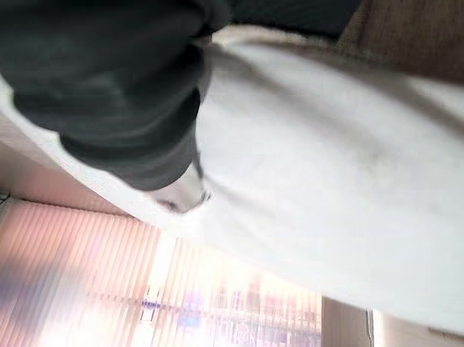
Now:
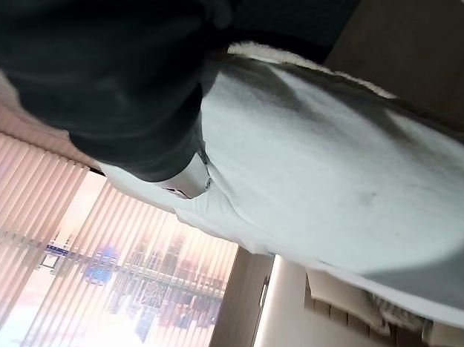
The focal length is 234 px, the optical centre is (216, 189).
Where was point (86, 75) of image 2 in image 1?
on the gripper
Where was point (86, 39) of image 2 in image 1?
on the gripper
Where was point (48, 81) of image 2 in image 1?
on the gripper
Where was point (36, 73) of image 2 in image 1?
on the gripper
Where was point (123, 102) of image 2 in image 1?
on the gripper
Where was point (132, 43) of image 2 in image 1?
on the gripper
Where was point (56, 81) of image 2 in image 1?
on the gripper
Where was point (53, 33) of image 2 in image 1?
on the gripper
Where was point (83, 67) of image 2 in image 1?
on the gripper
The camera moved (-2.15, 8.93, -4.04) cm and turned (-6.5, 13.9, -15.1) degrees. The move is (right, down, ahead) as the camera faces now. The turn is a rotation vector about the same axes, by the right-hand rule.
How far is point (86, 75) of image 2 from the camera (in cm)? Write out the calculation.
In image 1: it moves with the camera, so can't triangulate
Depth by eye ~ 5.6 cm
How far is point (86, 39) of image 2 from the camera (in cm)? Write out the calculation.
In image 1: it moves with the camera, so can't triangulate
Depth by eye ~ 4.8 cm
